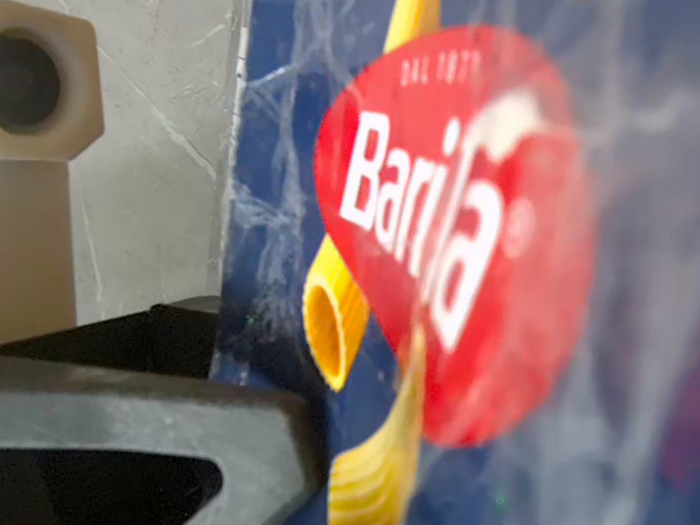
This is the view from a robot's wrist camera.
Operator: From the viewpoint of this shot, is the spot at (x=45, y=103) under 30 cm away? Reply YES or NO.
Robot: YES
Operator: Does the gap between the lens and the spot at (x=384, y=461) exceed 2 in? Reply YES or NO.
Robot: YES
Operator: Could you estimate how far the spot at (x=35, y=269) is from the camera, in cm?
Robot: 17.2 cm
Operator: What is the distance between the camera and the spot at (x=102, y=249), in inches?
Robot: 24.7 in
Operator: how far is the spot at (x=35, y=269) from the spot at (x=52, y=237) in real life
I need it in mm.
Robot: 8 mm
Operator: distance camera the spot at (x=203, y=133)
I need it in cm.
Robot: 62.4 cm
